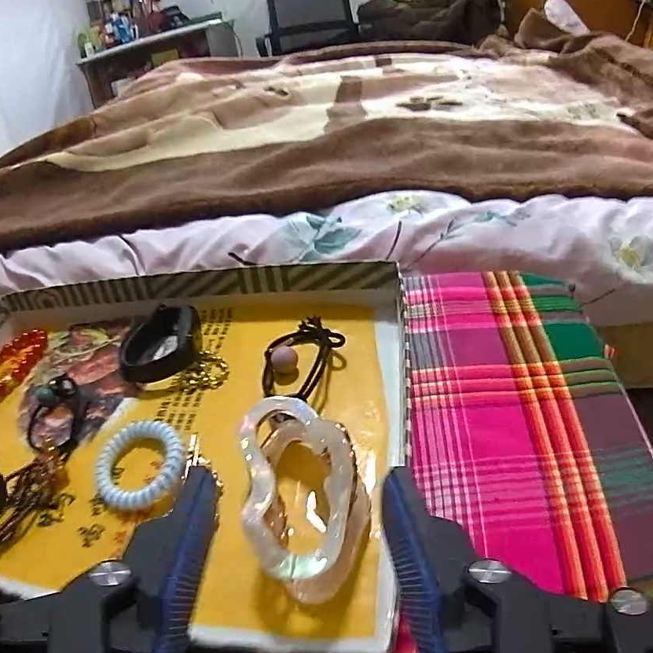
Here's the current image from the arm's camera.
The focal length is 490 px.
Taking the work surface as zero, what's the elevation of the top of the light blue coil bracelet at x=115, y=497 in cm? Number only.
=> 1.5
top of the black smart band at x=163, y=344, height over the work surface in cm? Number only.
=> 2.3
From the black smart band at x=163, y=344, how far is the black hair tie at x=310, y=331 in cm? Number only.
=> 10.2
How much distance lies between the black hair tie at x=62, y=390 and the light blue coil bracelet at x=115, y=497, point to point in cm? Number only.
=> 11.0
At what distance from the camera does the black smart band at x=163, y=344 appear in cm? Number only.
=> 32.0
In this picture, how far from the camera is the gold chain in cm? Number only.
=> 29.0
